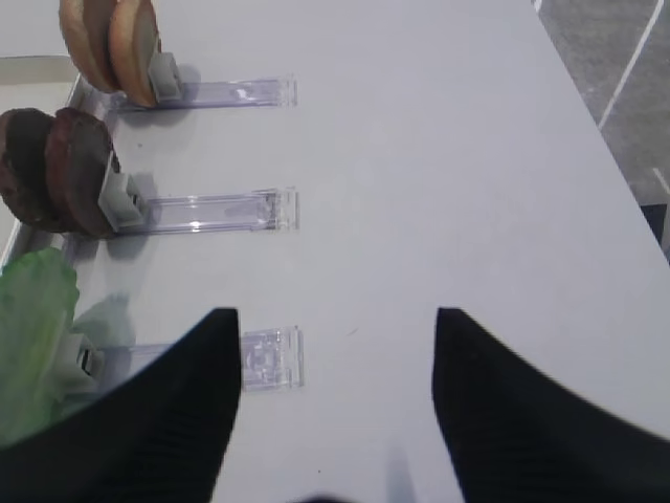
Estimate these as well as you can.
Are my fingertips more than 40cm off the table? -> No
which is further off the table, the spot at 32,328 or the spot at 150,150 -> The spot at 32,328
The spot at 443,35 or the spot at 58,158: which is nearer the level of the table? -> The spot at 443,35
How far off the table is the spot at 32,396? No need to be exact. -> Roughly 5cm
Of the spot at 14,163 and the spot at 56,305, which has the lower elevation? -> The spot at 56,305
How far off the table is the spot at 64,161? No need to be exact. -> Roughly 9cm
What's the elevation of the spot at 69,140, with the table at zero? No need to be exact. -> Roughly 9cm
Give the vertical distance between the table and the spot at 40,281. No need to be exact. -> Roughly 8cm
